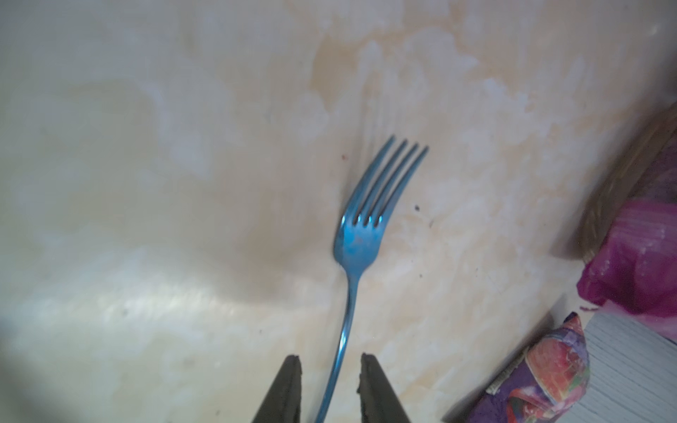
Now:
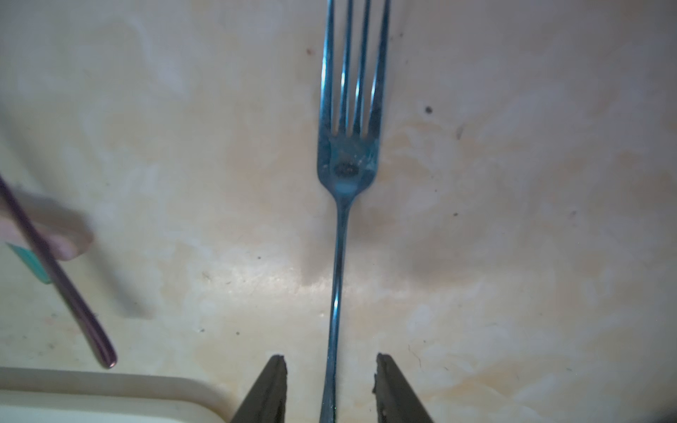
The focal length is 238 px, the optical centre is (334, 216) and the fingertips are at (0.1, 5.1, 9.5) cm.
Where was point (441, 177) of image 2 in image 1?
[416, 252]
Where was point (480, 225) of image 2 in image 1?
[432, 281]
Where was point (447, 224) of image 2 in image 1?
[415, 282]
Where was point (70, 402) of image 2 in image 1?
out of view
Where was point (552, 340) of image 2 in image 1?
[457, 345]
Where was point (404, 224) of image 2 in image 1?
[389, 284]
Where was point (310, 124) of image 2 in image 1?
[334, 212]
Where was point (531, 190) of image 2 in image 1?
[461, 257]
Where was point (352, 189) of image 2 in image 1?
[361, 264]
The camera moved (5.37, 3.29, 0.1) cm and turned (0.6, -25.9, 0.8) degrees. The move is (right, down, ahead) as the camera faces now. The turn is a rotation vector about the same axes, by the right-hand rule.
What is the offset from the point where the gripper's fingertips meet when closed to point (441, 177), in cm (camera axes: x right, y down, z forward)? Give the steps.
In image 1: (416, 252)
Lens distortion: small
With the camera's turn undone = (416, 252) rotated by (-0.6, 25.9, -0.8) degrees = (572, 265)
Disparity in x = 572 − 441 = 131 px
Pixels from centre = 572 − 334 = 238 px
Depth = (focal length × move right − pixels from centre × move ahead) / disparity = (238 × 5.37 − 238 × 0.1) / 131 = (1278.06 − 23.8) / 131 = 1254.26 / 131 = 9.6 cm
Right of the camera = (x − centre x) × depth / focal length = (441 − 334) × 9.6 / 238 = 4.3 cm
Down from the camera = (y − centre y) × depth / focal length = (177 − 216) × 9.6 / 238 = -1.6 cm
From the fingertips = (right, down, depth) − fingertips = (4.3, -1.6, 9.6) − (0.1, 5.1, 9.5) = (4.2, -6.7, 0.1) cm
Between the fingers? no
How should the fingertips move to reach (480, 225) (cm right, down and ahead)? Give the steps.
In image 1: (432, 281)
Lens distortion: small
With the camera's turn undone = (432, 281) rotated by (-0.6, 25.9, -0.8) degrees = (603, 307)
Disparity in x = 603 − 480 = 123 px
Pixels from centre = 603 − 334 = 269 px
Depth = (focal length × move right − pixels from centre × move ahead) / disparity = (238 × 5.37 − 269 × 0.1) / 123 = (1278.06 − 26.9) / 123 = 1251.16 / 123 = 10.2 cm
Right of the camera = (x − centre x) × depth / focal length = (480 − 334) × 10.2 / 238 = 6.3 cm
Down from the camera = (y − centre y) × depth / focal length = (225 − 216) × 10.2 / 238 = 0.4 cm
From the fingertips = (right, down, depth) − fingertips = (6.3, 0.4, 10.2) − (0.1, 5.1, 9.5) = (6.2, -4.7, 0.7) cm
Between the fingers? no
